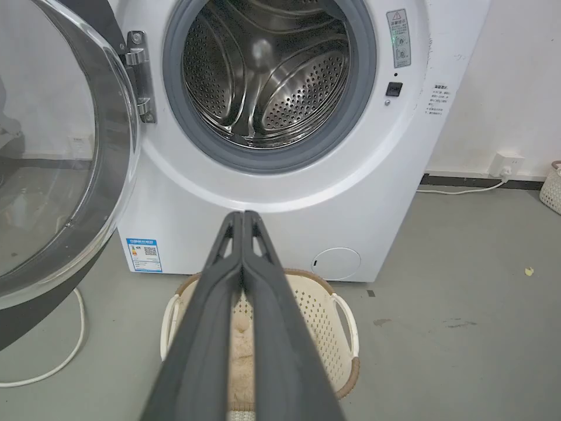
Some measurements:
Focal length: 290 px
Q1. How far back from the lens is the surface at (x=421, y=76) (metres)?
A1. 0.459 m or so.

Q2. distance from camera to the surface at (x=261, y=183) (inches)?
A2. I'd estimate 22.2 in.

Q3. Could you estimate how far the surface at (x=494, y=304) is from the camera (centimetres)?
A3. Depth: 76.8 cm.

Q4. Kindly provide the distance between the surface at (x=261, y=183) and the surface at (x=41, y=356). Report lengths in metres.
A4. My estimate is 0.559 m.

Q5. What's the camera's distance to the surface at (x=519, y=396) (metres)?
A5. 0.585 m or so.

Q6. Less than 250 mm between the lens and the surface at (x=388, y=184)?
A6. no

